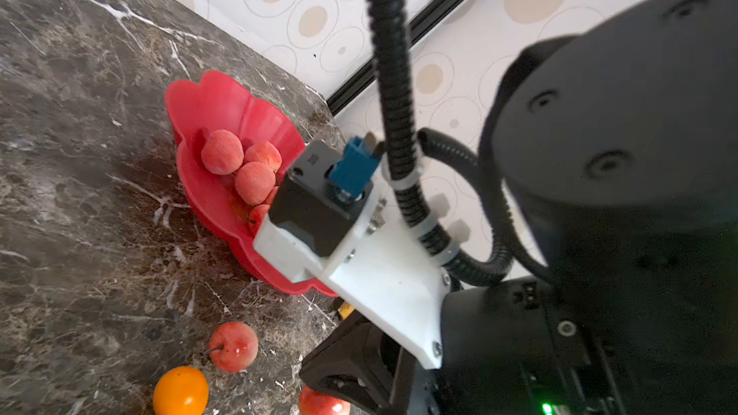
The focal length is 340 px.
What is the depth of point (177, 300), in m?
0.264
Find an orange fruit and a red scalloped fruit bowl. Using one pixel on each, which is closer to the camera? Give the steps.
Orange fruit: at (180, 396), depth ≈ 20.4 cm
Red scalloped fruit bowl: at (207, 106), depth ≈ 34.9 cm
Comparison: 20.4 < 34.9
Answer: orange fruit
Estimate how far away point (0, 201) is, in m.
0.201
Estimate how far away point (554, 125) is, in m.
0.078
